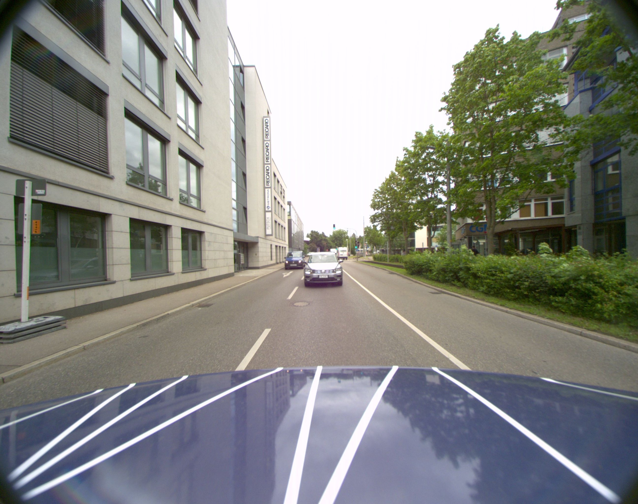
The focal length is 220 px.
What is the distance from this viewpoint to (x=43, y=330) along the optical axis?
445 cm

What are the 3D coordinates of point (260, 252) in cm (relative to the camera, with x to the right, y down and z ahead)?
(-615, -23, 2303)

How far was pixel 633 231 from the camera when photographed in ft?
35.9

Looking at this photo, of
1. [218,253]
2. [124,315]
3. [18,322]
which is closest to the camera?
[18,322]

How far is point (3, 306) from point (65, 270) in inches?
55.5

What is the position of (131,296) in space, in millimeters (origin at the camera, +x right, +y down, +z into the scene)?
(-6121, 1374, 7255)

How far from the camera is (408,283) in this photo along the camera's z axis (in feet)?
40.3

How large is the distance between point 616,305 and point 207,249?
1417 centimetres

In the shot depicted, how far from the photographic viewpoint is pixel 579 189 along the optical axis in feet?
48.0

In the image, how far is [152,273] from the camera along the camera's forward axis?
848cm

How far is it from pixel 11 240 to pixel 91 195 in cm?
203

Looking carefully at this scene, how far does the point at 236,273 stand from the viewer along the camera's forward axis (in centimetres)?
1871

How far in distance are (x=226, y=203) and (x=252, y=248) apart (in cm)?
840

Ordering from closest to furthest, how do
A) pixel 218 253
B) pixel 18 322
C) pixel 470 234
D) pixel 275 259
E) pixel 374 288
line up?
pixel 18 322 < pixel 374 288 < pixel 218 253 < pixel 470 234 < pixel 275 259

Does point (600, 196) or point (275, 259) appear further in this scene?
point (275, 259)

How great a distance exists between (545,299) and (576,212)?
1540 centimetres

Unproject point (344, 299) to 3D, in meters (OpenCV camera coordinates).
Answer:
(0.88, 1.64, 8.14)

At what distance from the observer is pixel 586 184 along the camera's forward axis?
14.3 metres

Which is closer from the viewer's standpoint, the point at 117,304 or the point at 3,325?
the point at 3,325

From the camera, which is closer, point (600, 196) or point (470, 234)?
point (600, 196)

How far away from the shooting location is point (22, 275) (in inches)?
168

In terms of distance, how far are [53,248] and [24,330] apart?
2.04 m

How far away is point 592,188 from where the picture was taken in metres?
14.2
